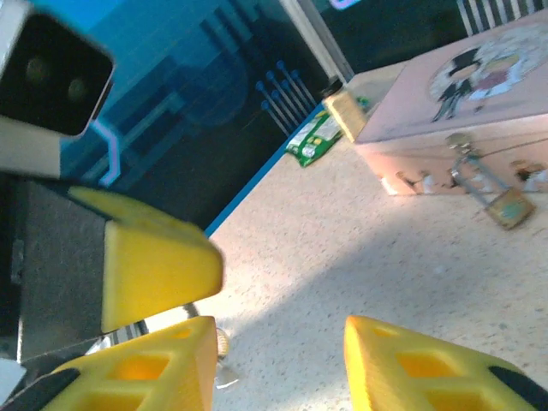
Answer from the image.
the padlock at column 511, row 208 horizontal side vs hand: right
